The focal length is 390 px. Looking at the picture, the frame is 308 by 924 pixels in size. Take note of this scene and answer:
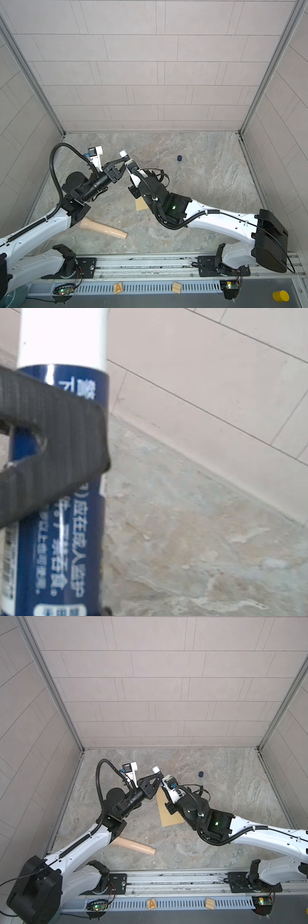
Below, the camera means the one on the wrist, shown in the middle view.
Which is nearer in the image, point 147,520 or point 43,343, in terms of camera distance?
point 43,343

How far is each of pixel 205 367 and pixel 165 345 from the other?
6.7 cm

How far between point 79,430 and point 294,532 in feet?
1.918

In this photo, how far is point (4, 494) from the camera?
0.075 meters

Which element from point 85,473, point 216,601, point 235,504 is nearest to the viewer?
point 85,473

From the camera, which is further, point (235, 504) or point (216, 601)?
point (235, 504)

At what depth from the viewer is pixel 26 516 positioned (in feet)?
0.283

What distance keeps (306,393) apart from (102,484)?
53.1 cm

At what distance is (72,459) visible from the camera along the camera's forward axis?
0.083 m

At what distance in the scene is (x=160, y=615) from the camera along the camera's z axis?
44.4 centimetres

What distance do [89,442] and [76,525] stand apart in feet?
0.060

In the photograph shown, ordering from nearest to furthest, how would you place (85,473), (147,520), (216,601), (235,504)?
1. (85,473)
2. (216,601)
3. (147,520)
4. (235,504)

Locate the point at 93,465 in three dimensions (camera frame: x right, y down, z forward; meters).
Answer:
(-0.014, 0.001, 0.086)

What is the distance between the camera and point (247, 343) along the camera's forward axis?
566 mm

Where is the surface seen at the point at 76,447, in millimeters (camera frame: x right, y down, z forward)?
(-17, -3, 83)

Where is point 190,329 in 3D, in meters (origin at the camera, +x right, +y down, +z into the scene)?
(0.047, -0.180, 0.581)

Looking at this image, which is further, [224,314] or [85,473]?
[224,314]

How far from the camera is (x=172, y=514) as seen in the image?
0.552 m

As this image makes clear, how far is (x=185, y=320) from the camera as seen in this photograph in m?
0.575

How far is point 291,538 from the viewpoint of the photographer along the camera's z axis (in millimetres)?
614

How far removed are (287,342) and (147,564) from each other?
323 millimetres

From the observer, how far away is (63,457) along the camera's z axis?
0.082 m
